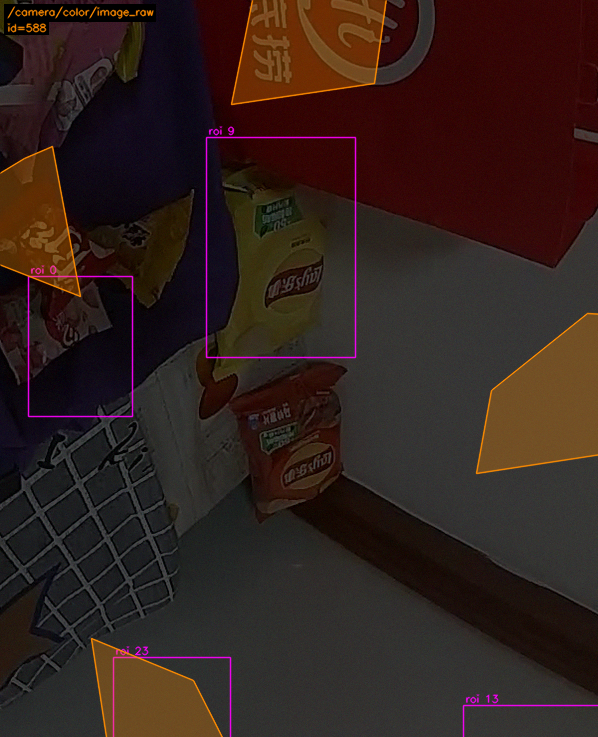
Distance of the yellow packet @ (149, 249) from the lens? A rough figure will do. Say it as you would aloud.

Thirty-six centimetres.

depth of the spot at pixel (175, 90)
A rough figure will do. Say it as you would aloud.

Thirty-six centimetres.

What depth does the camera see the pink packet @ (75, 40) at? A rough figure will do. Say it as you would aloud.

Twenty-four centimetres.

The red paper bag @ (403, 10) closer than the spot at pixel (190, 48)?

Yes.

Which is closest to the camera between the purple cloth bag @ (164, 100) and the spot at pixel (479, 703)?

The purple cloth bag @ (164, 100).

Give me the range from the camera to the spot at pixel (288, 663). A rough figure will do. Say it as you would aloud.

Sixty-three centimetres.

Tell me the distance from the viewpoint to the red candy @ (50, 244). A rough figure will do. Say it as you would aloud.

Thirty-one centimetres.

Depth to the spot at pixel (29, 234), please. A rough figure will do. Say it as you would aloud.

Thirty-one centimetres.

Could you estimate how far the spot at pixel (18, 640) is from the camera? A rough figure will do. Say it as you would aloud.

Forty-seven centimetres.

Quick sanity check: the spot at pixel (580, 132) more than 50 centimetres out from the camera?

No.

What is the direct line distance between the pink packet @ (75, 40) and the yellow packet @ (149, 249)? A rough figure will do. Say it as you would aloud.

Fourteen centimetres.

